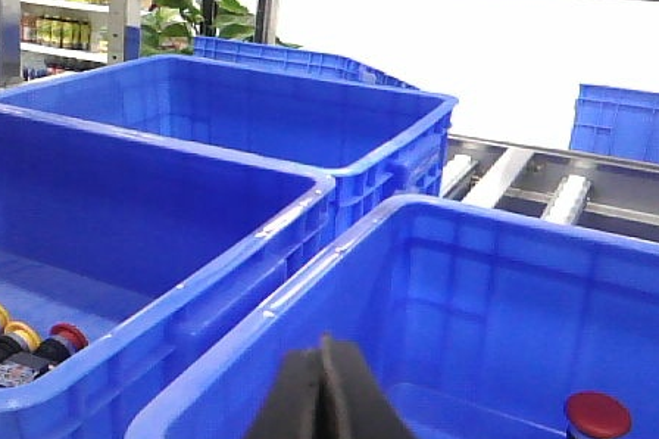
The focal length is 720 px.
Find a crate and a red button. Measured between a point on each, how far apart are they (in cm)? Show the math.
Crate: at (146, 242), depth: about 66.6 cm
Red button: at (595, 411), depth: about 44.6 cm
Gap in the image plane: about 33.6 cm
Depth gap = 66.6 - 44.6 = 22.0 cm
Straight-line distance = sqrt(gap in the image plane^2 + depth gap^2) = sqrt(33.6^2 + 22.0^2) = 40.2 cm
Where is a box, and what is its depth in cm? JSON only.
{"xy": [153, 93], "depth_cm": 97.6}
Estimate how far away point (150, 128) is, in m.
0.980
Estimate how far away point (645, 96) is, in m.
1.459
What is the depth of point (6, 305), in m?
0.669
